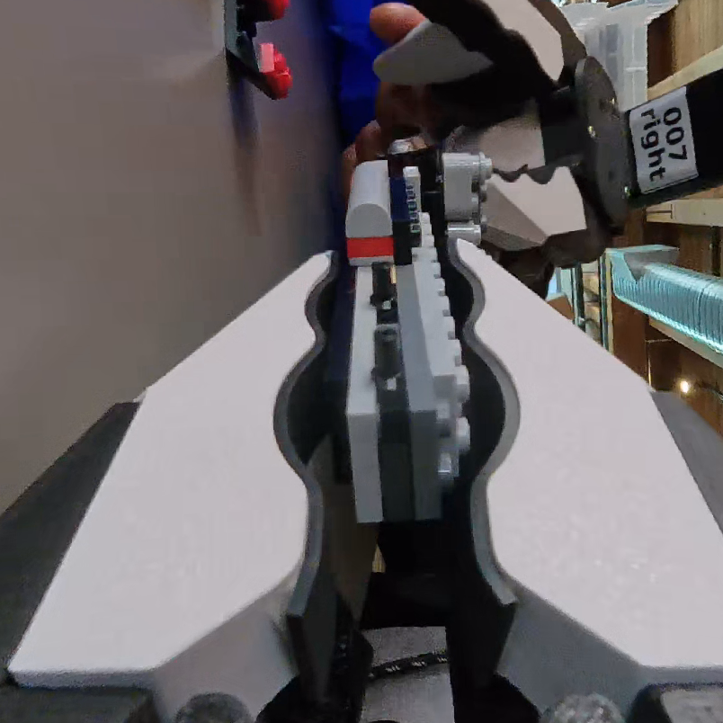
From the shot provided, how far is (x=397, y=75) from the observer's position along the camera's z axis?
27.2 centimetres

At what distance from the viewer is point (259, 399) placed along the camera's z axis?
9.6cm

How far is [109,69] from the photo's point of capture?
12.3cm

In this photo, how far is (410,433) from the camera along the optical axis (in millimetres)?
88

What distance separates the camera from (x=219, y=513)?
0.080m

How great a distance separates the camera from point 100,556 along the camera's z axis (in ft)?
0.251

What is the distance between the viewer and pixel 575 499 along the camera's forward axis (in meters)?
0.079

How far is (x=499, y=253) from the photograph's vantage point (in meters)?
0.254

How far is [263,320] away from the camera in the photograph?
110mm
